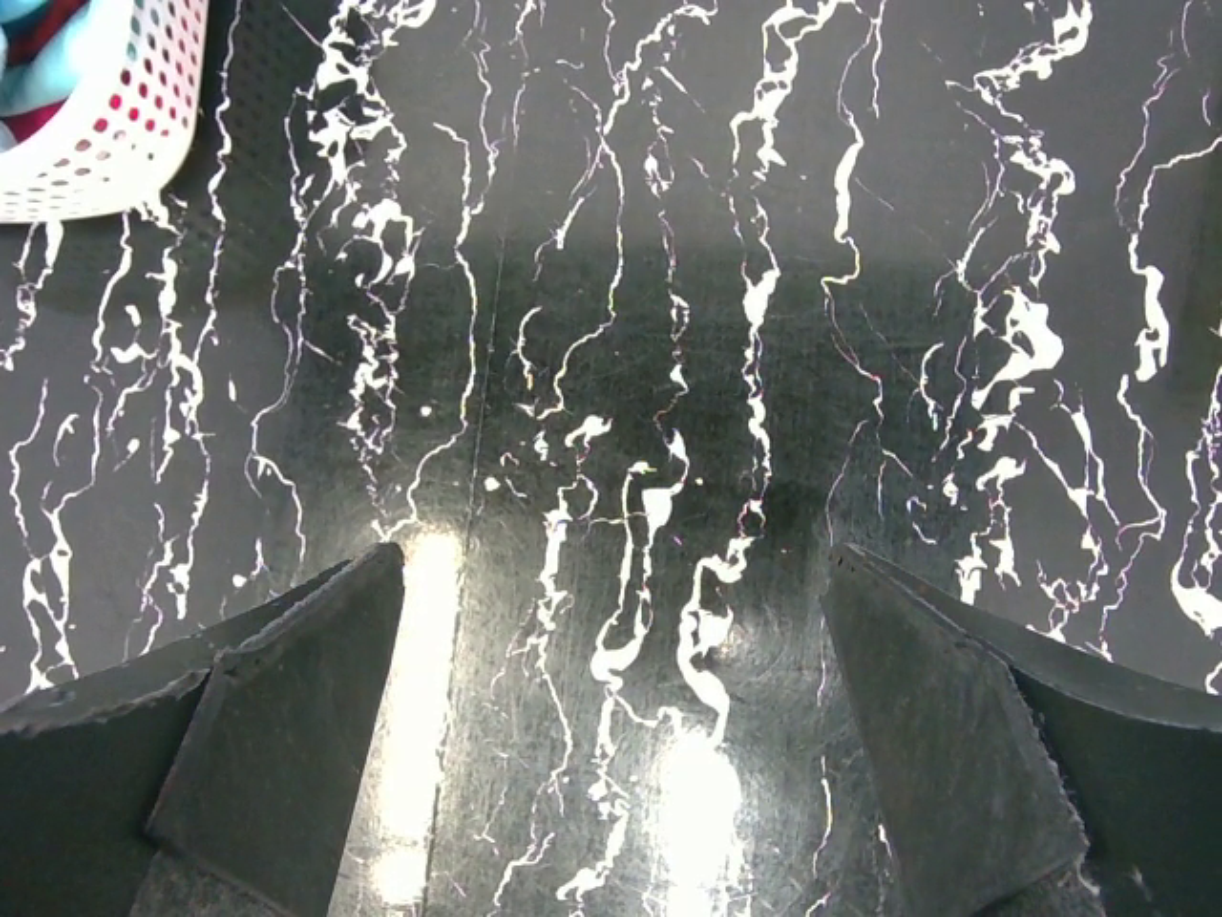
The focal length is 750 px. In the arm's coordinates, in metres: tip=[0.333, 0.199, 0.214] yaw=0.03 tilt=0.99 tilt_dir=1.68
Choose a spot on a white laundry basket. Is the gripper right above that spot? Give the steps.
White laundry basket: pixel (117, 142)
Going straight down, the gripper lands at: (666, 557)
Gap right in the image ~ -0.234 m
Gap up in the image ~ 0.182 m
Image right, in the arm's axes = (cos(yaw), sin(yaw)) = (cos(0.03), sin(0.03)) = (1.000, 0.030)
Image up, in the arm's axes = (-sin(yaw), cos(yaw)) = (-0.030, 1.000)
Move = gap right * image right + gap up * image up = -0.234 * (1.000, 0.030) + 0.182 * (-0.030, 1.000) = (-0.239, 0.175) m
Goal = tip + move = (0.333, 0.199) + (-0.239, 0.175) = (0.094, 0.374) m
Distance to move = sqrt((-0.239)**2 + 0.175**2) = 0.296 m
Lined up (within 0.02 m)? 0.296 >= 0.02, so no
